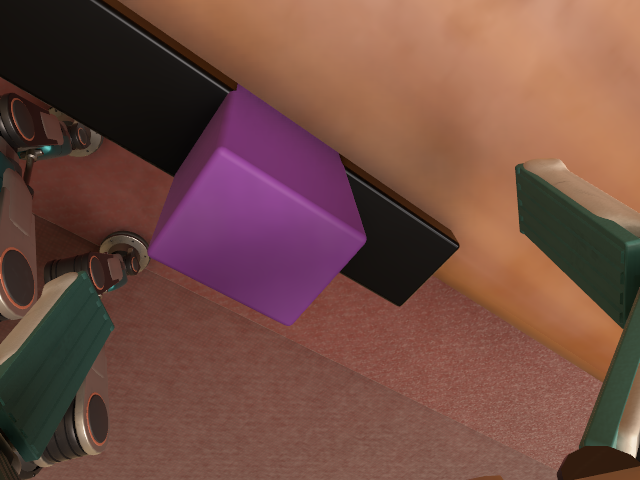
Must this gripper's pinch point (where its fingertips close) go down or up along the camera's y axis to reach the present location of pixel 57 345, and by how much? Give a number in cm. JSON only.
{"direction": "down", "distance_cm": 2.7}

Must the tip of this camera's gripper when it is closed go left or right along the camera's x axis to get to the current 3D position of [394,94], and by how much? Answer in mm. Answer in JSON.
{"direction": "right", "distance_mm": 33}

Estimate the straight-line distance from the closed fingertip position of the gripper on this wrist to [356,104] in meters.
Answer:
0.061

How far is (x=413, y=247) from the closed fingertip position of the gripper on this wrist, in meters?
0.059

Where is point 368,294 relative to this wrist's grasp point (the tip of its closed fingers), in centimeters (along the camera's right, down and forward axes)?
(11.4, 11.9, 97.3)

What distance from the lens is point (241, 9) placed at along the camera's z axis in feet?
0.563

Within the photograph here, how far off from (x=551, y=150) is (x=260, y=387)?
1.176m

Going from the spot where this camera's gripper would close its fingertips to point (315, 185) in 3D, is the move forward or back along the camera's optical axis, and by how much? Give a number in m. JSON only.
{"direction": "back", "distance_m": 0.021}

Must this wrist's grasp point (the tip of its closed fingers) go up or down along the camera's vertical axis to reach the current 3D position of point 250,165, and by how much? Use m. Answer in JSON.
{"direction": "up", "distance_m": 0.022}

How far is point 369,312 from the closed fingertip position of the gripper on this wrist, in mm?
1021

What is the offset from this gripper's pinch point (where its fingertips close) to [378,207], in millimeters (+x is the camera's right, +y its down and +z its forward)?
(28, -16, 28)

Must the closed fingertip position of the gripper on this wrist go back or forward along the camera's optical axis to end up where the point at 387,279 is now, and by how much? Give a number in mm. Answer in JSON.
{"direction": "forward", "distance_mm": 47}

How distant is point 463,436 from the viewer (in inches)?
57.52

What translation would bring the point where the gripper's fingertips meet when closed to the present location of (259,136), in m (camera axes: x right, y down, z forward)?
(-0.013, -0.034, -0.019)

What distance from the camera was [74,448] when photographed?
0.606m

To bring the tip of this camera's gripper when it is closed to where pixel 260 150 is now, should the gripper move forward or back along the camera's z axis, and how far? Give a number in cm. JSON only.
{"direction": "back", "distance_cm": 2.8}

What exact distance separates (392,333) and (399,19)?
108.8 centimetres

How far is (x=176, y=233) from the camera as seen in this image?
139mm

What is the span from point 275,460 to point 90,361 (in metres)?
1.411

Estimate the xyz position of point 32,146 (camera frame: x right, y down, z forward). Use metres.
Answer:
(-0.362, -0.118, 0.642)
